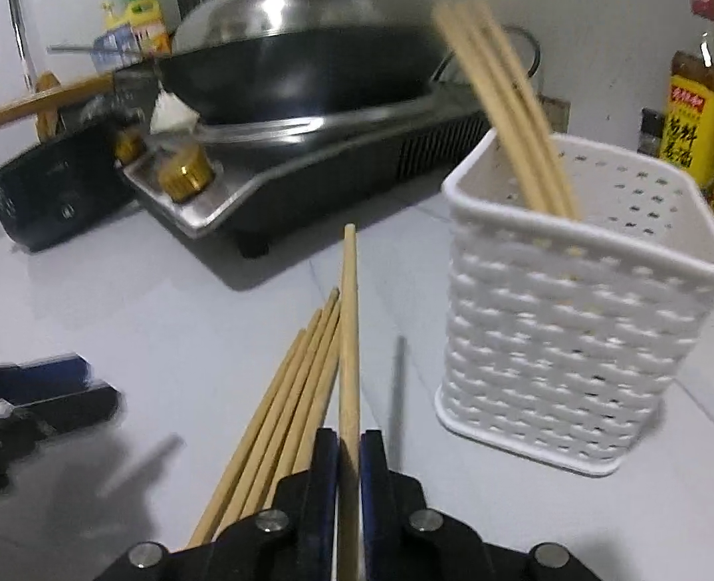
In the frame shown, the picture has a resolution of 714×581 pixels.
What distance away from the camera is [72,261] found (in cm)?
38.3

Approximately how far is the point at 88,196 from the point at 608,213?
0.54m

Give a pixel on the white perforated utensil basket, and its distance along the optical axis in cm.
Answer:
(572, 340), 12.1 cm

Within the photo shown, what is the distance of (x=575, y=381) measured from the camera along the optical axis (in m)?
0.13

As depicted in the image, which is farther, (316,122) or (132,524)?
(316,122)

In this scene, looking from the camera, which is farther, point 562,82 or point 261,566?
point 562,82

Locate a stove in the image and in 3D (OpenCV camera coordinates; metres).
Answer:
(313,180), at (-0.032, -0.083, 0.298)

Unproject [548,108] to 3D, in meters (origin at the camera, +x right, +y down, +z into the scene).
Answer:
(0.258, -0.252, 0.473)

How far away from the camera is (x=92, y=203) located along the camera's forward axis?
0.44 m

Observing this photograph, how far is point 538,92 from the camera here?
479 millimetres

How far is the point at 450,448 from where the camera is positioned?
17.6 cm

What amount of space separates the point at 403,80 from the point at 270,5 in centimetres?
13.8

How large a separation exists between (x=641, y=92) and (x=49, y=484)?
0.67 metres

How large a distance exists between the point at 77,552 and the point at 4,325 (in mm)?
295

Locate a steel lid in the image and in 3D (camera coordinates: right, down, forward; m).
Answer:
(306,4), at (-0.040, -0.244, 0.283)

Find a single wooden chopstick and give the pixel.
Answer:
(350, 327)

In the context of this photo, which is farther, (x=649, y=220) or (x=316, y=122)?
(x=316, y=122)

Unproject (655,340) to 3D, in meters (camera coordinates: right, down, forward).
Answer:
(0.095, 0.013, 0.104)

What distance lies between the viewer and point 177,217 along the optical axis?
0.27 m

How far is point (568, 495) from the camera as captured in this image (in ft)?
0.48

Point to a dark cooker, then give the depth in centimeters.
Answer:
[54, 187], 38.9 centimeters

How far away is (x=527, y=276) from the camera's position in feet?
0.39
